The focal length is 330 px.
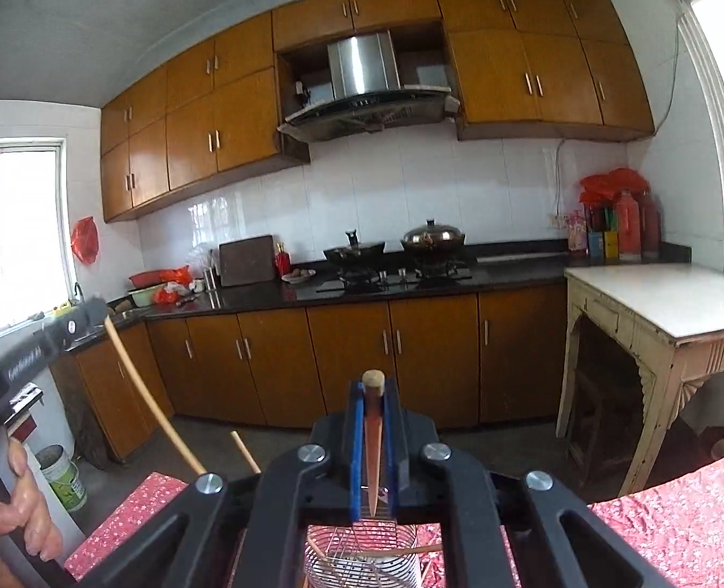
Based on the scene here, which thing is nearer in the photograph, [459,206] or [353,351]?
[353,351]

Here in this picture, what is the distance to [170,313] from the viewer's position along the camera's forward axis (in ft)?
5.45

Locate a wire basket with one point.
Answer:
[361,565]

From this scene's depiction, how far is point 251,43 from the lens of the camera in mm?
1387

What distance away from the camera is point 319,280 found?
1.80m

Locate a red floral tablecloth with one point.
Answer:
(697, 528)

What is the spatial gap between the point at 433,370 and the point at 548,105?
4.502ft

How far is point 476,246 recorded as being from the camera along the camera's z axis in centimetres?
176.9

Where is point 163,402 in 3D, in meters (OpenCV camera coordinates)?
(-1.288, 0.680, 1.774)

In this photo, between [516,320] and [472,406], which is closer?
[516,320]

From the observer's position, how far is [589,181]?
1475mm

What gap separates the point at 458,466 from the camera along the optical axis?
68 mm

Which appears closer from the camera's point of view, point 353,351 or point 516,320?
point 516,320

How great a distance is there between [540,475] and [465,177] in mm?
1858

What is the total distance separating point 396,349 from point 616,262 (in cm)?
115.0

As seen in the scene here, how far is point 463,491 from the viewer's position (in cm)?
5.9

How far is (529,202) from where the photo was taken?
1.65 meters

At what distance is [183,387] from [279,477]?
2084mm

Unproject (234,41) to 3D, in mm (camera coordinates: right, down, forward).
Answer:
(-750, -1475, 1396)
